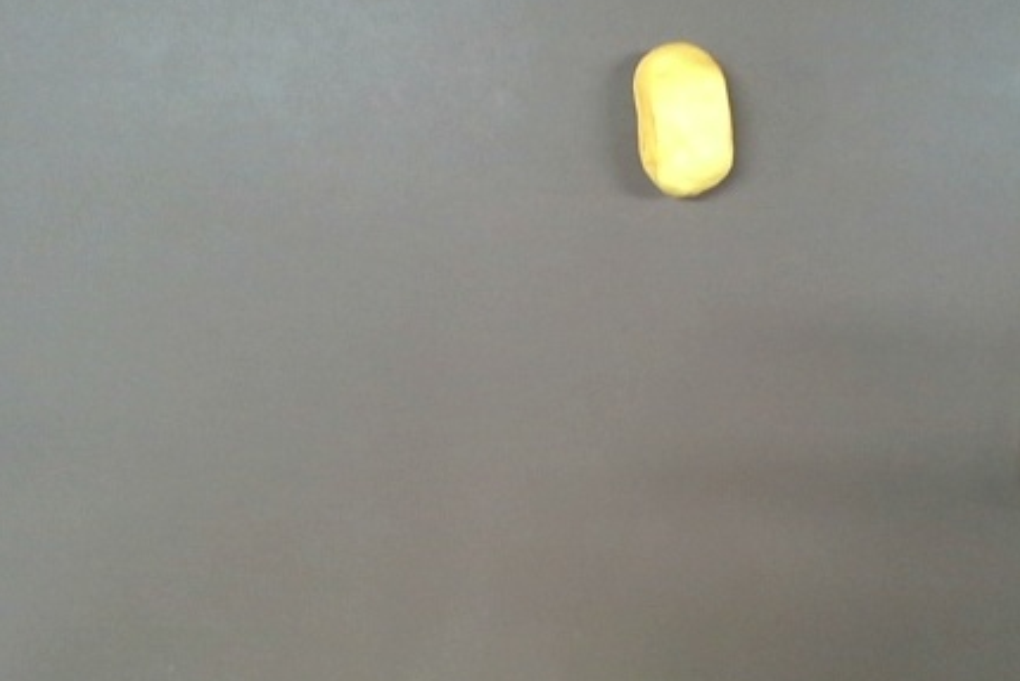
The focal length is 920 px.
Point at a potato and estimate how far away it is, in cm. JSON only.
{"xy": [679, 84], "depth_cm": 55.3}
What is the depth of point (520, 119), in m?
0.616
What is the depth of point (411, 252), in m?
0.642
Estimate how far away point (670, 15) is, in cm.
59.6
